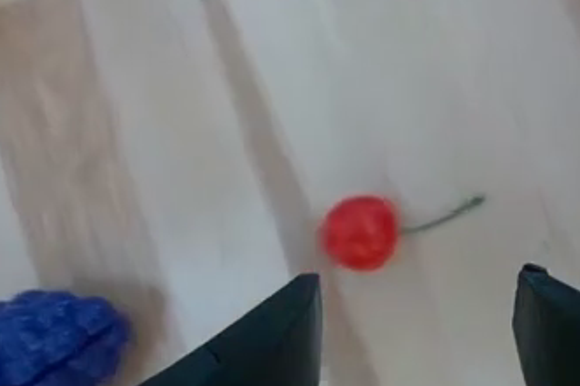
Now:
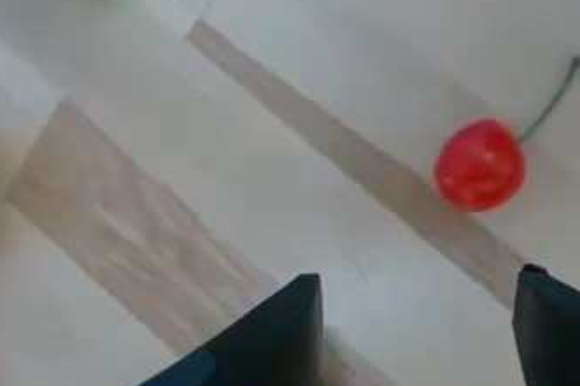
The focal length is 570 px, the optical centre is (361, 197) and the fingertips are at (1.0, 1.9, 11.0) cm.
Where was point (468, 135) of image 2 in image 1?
[365, 204]
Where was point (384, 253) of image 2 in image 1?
[250, 259]
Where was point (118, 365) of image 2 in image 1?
out of view
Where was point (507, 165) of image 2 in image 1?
[380, 242]
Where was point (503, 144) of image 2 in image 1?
[385, 225]
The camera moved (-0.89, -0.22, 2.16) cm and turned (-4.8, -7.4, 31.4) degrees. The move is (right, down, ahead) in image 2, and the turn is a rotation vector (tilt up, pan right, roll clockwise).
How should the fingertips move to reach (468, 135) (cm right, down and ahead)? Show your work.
Same point in image 1: (365, 204)
Lens distortion: small
Corrected for the turn = (365, 204) rotated by (4.8, 7.4, -31.4) degrees = (426, 135)
Parallax in x = 426 - 468 = -42 px
Pixels from centre = 426 - 361 = 65 px
Depth = (focal length * move right - pixels from centre * move ahead) / parallax = (570 * (-0.89) - 65 * 2.16) / (-42) = (-507.3 - 140.4) / (-42) = -647.7 / (-42) = 15.4 cm
Right of the camera = (x - centre x) * depth / focal length = (468 - 361) * 15.4 / 570 = 2.9 cm
Down from the camera = (y - centre y) * depth / focal length = (135 - 197) * 15.4 / 570 = -1.7 cm
From the fingertips = (right, down, depth) - fingertips = (2.9, -1.7, 15.4) - (1.0, 1.9, 11.0) = (1.9, -3.6, 4.4) cm
Between the fingers? no
